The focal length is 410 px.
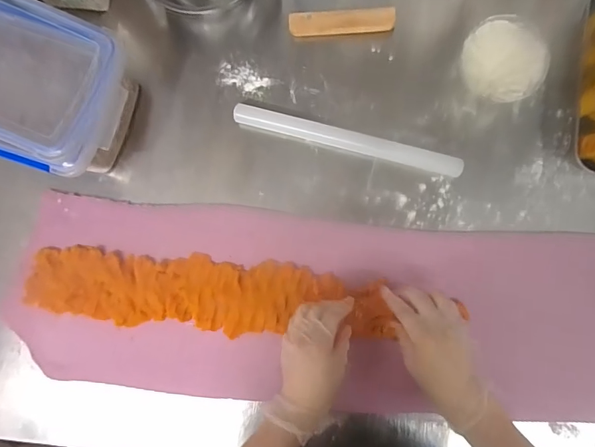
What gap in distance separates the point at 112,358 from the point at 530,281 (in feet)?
1.936

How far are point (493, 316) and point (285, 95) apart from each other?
42.6 centimetres

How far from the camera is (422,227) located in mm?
558

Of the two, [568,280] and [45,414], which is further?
[45,414]

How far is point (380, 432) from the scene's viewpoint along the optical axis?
0.550 meters

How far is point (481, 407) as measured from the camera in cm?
42.4

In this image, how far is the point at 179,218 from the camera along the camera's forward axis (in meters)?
0.598

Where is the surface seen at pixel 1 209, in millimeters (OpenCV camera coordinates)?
(-514, -23, 743)

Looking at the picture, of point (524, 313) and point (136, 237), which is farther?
point (136, 237)

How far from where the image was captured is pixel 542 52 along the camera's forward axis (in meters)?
0.509

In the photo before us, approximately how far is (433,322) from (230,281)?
275mm

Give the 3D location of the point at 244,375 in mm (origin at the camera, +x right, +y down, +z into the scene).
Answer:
(-72, 210, 565)

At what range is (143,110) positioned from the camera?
65.4 cm

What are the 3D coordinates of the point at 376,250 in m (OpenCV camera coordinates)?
(0.114, 0.038, 0.568)

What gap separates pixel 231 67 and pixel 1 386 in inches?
22.22

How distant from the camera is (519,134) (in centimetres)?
55.3

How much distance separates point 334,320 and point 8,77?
511 millimetres

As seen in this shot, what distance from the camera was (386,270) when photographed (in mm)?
563

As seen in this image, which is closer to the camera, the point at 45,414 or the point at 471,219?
the point at 471,219

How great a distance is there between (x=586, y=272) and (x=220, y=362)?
1.708 ft

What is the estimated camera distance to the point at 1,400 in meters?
0.607
